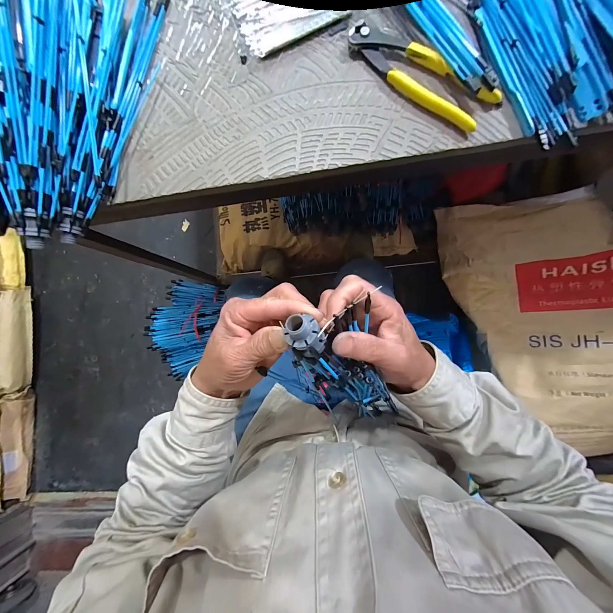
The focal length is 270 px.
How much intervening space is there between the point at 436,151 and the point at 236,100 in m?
0.232

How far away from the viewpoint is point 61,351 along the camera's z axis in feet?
3.782

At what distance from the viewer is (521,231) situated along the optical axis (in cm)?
65.7

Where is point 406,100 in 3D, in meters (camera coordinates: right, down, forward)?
(0.106, -0.218, 0.287)

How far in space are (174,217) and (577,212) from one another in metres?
1.240

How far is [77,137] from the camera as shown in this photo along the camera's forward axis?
0.950ft

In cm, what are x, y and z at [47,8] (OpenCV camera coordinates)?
(-25.2, -29.0, 26.3)

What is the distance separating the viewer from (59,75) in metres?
0.278

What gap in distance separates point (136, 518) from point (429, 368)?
0.300 meters

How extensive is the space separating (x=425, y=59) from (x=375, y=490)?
1.323 feet

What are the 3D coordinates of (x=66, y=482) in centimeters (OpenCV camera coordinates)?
(-95.9, 70.2, 108.0)

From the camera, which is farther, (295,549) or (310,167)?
(310,167)

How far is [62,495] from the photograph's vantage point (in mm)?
1142

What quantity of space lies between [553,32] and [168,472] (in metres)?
0.532

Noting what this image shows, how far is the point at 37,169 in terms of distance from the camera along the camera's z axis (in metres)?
0.261

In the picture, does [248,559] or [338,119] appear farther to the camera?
[338,119]

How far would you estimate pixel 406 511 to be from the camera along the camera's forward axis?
0.185 meters

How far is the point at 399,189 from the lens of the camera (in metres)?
0.774

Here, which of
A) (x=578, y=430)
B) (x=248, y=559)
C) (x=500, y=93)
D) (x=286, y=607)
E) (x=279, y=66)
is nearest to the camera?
(x=286, y=607)

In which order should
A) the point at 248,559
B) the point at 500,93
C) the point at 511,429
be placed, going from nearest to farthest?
the point at 248,559 → the point at 511,429 → the point at 500,93

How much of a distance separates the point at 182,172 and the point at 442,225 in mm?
716

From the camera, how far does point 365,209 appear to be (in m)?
0.764

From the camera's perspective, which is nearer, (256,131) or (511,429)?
(511,429)
